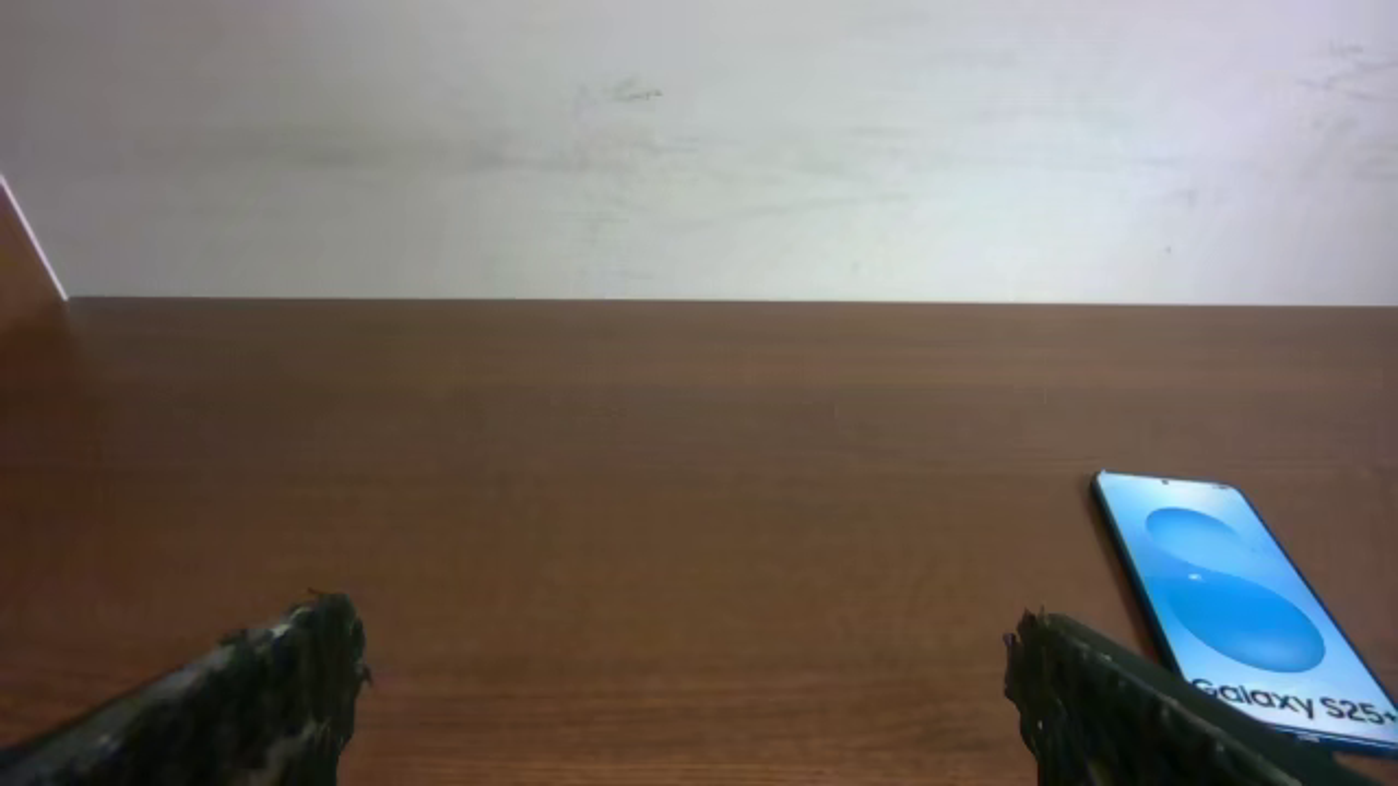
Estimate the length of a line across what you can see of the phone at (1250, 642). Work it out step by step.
Real size ≈ 15.3 cm
Edge pixels: (1131, 477), (1324, 744)
Size in the image = sqrt((1324 - 1131)^2 + (744 - 477)^2) = 329 px
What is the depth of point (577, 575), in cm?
34.2
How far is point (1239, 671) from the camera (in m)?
0.285
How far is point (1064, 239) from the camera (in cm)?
60.0
